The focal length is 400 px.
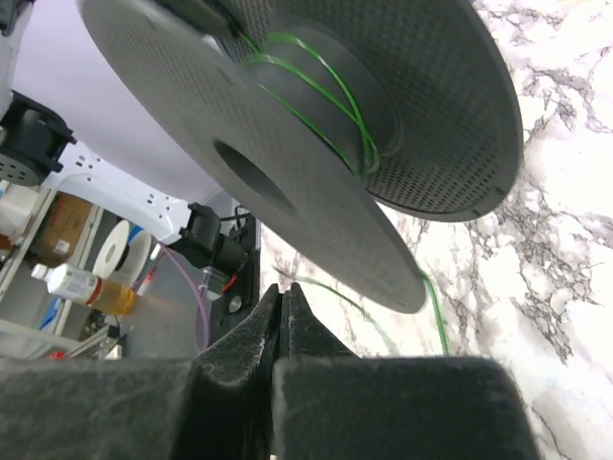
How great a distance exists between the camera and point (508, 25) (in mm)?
555

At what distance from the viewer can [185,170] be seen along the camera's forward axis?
94.1 cm

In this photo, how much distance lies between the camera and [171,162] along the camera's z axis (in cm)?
91.8

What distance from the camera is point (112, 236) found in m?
1.143

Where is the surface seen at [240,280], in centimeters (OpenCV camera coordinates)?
(-11.8, 9.0, 70.3)

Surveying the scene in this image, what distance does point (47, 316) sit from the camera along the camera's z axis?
2125 millimetres

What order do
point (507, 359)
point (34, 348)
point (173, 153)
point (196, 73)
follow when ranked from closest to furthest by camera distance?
point (196, 73) < point (507, 359) < point (173, 153) < point (34, 348)

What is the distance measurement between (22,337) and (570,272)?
2398 mm

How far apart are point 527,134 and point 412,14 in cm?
39.4

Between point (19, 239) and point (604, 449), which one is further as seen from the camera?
point (19, 239)

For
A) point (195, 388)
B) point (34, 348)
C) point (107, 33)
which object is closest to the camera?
point (195, 388)

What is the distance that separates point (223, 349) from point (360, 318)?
42.8 cm

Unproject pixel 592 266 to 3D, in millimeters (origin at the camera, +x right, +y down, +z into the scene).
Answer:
(253, 32, 348)

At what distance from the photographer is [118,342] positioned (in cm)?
92.0

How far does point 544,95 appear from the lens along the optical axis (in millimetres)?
463

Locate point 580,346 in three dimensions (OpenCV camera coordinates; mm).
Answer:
(228, 97, 327)

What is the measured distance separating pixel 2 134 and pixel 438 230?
53.6 centimetres

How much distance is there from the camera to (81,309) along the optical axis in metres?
2.147

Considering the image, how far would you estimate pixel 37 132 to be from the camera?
1.614 ft

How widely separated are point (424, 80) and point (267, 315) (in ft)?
0.352

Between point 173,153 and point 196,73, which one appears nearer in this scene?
point 196,73

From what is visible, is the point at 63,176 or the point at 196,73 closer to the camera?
the point at 196,73

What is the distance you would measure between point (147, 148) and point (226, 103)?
0.839m
